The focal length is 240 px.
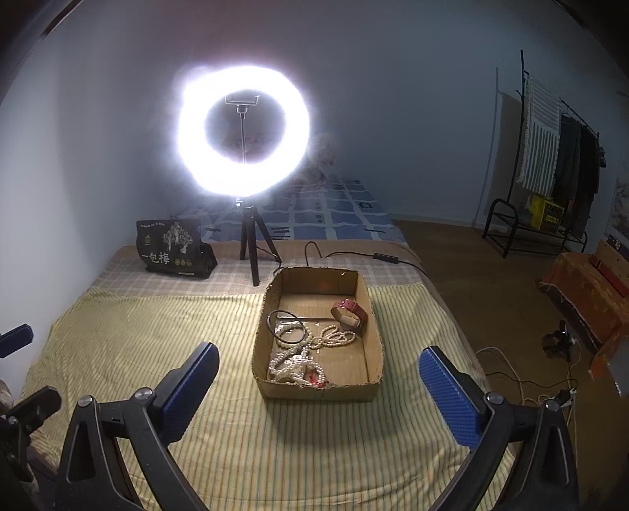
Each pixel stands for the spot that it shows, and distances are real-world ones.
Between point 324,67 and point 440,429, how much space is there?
1.889 metres

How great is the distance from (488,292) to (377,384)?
1.192 metres

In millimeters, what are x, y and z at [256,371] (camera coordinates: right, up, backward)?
(-81, -130, -296)

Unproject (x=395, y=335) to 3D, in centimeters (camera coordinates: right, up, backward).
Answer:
(14.3, -11.3, -41.7)

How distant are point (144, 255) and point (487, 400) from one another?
0.732 meters

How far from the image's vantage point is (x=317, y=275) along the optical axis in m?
0.493

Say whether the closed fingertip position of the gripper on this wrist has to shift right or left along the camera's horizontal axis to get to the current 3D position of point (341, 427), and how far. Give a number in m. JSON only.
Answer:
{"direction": "right", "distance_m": 0.032}

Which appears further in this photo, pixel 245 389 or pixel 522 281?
pixel 522 281

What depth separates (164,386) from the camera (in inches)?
2.79

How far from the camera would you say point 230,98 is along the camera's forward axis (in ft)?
1.170

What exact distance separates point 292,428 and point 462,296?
1108mm

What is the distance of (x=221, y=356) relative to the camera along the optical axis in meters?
0.370

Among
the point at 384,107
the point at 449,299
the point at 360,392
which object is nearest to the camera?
the point at 360,392

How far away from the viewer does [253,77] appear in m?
0.334

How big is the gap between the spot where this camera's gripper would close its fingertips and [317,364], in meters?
0.242

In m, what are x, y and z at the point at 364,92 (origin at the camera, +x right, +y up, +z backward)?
(0.328, 1.268, -1.316)

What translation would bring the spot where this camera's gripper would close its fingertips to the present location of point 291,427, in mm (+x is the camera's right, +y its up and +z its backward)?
(-35, -171, -149)

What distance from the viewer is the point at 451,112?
1.343 metres

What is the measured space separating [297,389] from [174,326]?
30.3 centimetres

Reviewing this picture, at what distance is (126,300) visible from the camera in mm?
454

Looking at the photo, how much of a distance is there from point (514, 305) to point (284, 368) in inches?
51.09

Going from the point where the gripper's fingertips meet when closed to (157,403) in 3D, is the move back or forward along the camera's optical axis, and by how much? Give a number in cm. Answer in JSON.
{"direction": "back", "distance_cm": 6.7}

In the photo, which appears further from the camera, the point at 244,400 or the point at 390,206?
the point at 390,206

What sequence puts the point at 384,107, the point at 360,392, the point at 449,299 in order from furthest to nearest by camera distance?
the point at 384,107 → the point at 449,299 → the point at 360,392

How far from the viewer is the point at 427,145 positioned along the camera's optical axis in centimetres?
152.5

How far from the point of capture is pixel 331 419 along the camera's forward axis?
28.9cm

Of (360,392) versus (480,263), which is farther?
(480,263)
